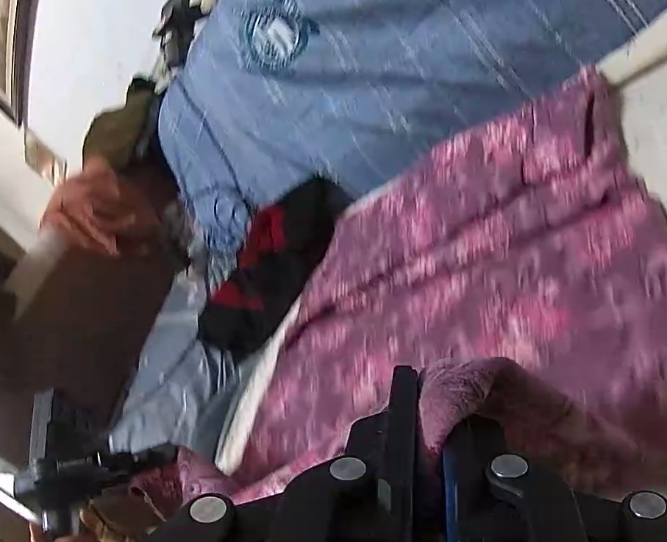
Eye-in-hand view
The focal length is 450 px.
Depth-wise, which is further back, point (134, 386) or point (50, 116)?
point (50, 116)
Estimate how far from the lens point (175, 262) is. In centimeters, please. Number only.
98.0
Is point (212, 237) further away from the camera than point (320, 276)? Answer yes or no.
yes
